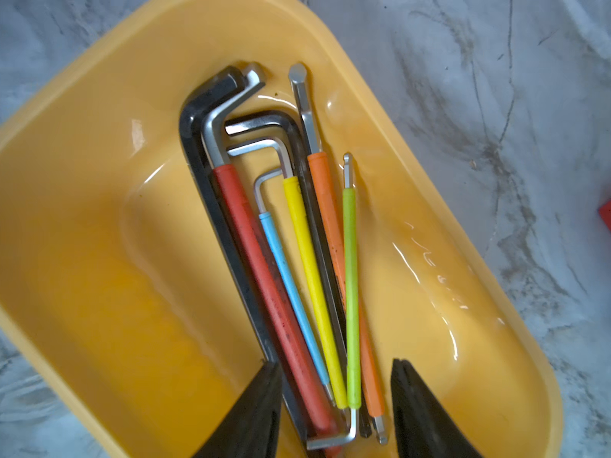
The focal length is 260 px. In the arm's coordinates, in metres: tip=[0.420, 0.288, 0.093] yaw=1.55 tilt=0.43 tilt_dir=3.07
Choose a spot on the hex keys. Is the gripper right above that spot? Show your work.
Hex keys: pixel (313, 277)
Where the gripper would land: (337, 311)
Gap right in the picture ≈ -0.014 m
Gap up in the picture ≈ 0.021 m
Picture right, in the arm's axes = (cos(yaw), sin(yaw)) = (cos(1.55), sin(1.55)) = (0.021, 1.000)
Picture up, in the arm's axes = (-sin(yaw), cos(yaw)) = (-1.000, 0.021)
Move = gap right × picture right + gap up × picture up = -0.014 × (0.021, 1.000) + 0.021 × (-1.000, 0.021) = (-0.021, -0.014) m
Goal = tip + move = (0.420, 0.288) + (-0.021, -0.014) = (0.399, 0.274) m
Length of the move = √((-0.021)² + (-0.014)²) = 0.025 m
Lined up (within 0.02 m)? 0.025 ≥ 0.02, so no
